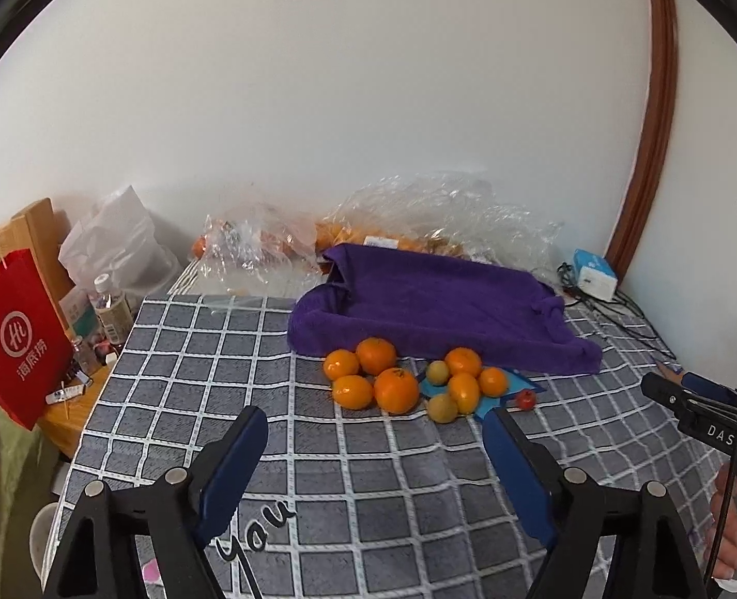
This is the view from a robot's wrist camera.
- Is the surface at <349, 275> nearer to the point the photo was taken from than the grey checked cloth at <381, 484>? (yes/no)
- No
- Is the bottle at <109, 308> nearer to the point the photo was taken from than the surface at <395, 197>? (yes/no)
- Yes
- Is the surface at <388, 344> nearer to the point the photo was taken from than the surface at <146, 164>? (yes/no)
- Yes
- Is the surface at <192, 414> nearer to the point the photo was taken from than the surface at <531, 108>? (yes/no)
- Yes
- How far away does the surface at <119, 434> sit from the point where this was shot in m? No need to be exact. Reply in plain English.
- The camera depth at the surface at <119, 434> is 0.20m.
